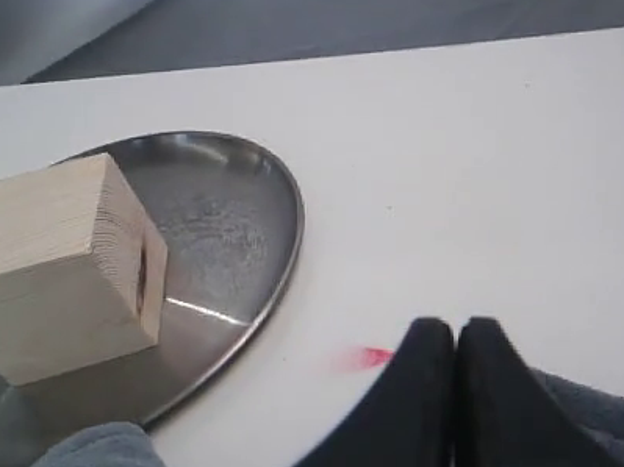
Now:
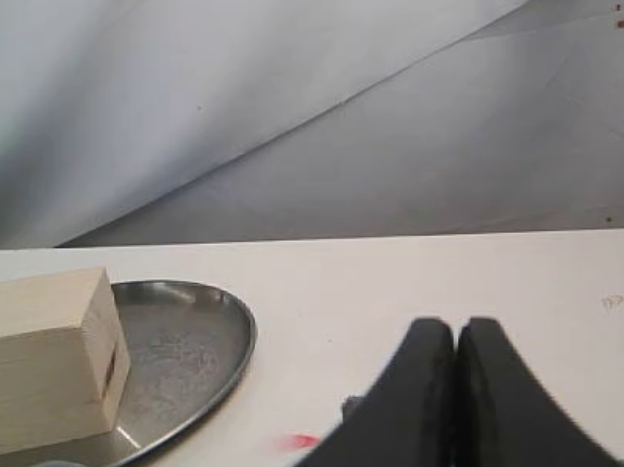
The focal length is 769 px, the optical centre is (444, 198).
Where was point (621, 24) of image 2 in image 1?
out of view
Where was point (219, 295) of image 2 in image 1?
[258, 156]
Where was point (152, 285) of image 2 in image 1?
[173, 138]
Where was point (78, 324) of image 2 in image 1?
[89, 248]
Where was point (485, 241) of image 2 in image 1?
[562, 47]
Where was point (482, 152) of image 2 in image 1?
out of view
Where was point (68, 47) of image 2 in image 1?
out of view
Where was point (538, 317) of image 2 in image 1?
out of view
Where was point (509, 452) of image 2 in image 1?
on the gripper
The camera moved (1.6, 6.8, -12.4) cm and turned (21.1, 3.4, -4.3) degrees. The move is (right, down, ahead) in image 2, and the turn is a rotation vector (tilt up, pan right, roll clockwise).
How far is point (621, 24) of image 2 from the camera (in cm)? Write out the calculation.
In image 1: out of view, so can't triangulate
Depth by eye: about 93.7 cm
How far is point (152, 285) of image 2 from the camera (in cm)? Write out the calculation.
In image 1: (173, 138)
Lens distortion: small
With the camera's turn undone = (173, 138) rotated by (-21.1, -3.4, 4.3) degrees = (104, 406)
Parallax in y = 406 - 285 = 121 px
Pixels from centre = 406 - 198 = 208 px
Depth = (focal length * move down - pixels from centre * move ahead) / parallax = (769 * 6.8 - 208 * (-12.4)) / 121 = (5229.2 - (-2579.2)) / 121 = 7808.4 / 121 = 64.5 cm
